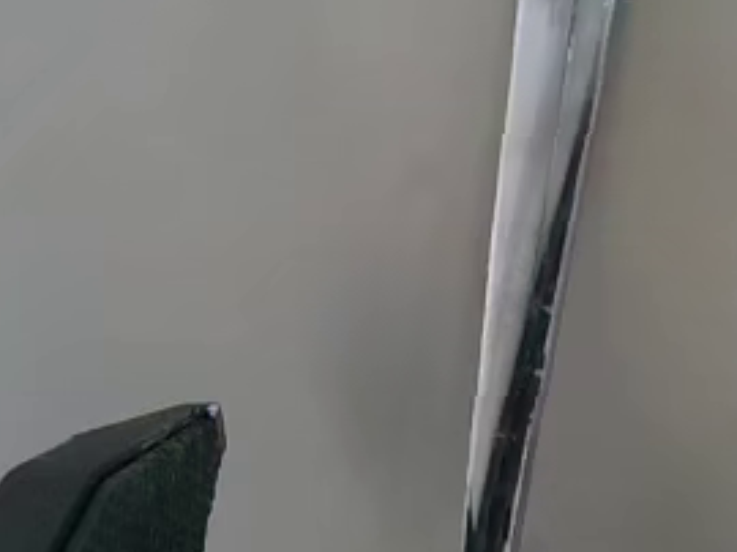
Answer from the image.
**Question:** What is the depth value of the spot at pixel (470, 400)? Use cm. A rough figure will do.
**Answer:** About 11 centimeters from the camera.

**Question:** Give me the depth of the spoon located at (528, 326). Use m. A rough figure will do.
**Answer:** Roughly 0.11 meters from the viewpoint.

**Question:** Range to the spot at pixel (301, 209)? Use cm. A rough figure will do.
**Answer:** Maybe 12 centimeters.

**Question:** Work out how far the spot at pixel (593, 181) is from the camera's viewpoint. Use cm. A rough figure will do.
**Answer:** Around 11 centimeters.

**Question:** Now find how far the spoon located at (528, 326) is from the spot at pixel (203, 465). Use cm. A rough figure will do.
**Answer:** I'd say 4 centimeters.

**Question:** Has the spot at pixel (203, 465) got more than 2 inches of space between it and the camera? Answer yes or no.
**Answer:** yes

